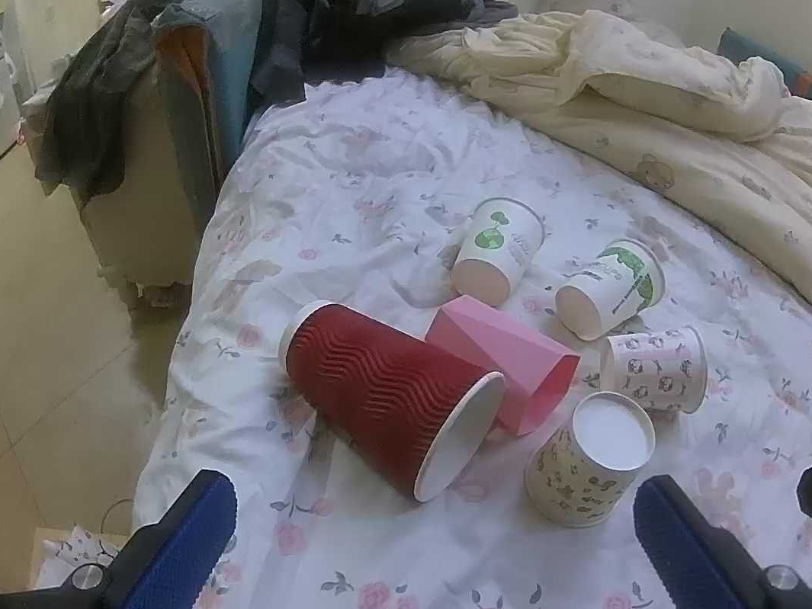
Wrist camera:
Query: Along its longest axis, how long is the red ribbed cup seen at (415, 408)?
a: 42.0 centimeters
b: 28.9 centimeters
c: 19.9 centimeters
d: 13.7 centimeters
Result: d
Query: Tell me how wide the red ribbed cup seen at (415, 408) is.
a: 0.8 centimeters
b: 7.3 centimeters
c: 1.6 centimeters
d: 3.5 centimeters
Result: b
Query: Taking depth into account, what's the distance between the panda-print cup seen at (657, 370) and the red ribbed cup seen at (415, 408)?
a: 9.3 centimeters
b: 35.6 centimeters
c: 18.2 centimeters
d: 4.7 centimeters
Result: c
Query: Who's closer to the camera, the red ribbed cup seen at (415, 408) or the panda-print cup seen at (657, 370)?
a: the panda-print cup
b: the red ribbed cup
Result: b
